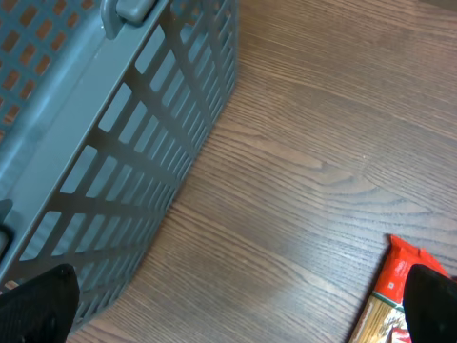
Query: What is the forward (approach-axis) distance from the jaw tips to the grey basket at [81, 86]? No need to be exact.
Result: around 50 millimeters
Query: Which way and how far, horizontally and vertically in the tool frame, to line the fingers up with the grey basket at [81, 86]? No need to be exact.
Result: left 59 millimeters and up 50 millimeters
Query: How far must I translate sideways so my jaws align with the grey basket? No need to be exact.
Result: left 59 millimeters
